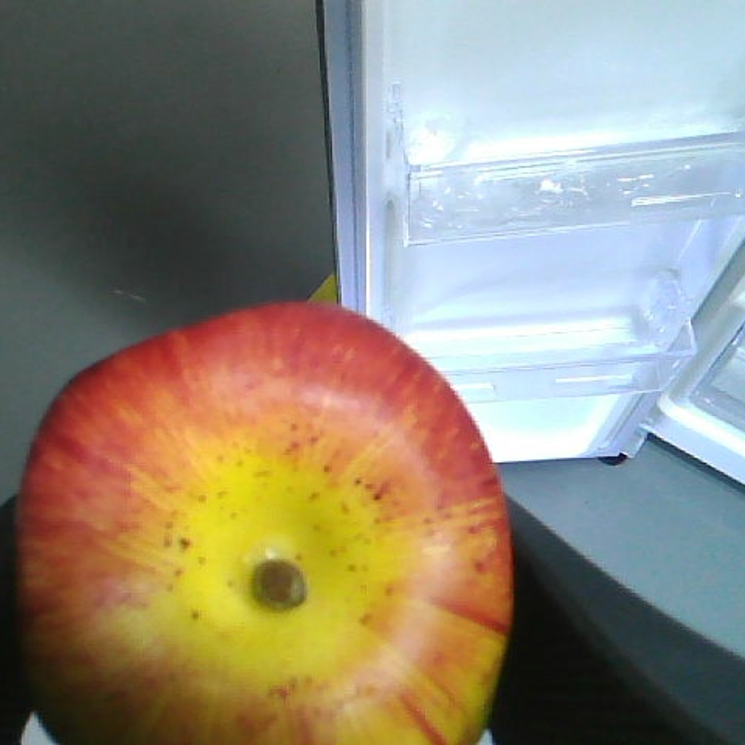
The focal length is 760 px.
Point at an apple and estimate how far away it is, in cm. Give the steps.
Pixel: (263, 467)
Edges: (17, 523), (508, 523)
Apparent span = 508 - 17 = 491 px
True span ≈ 6.2 cm
Distance = focal length · true span / apparent span = 760 · 6.2 / 491 = 9.6 cm
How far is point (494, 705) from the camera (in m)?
0.10
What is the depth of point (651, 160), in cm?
49.3
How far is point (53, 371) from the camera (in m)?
1.37
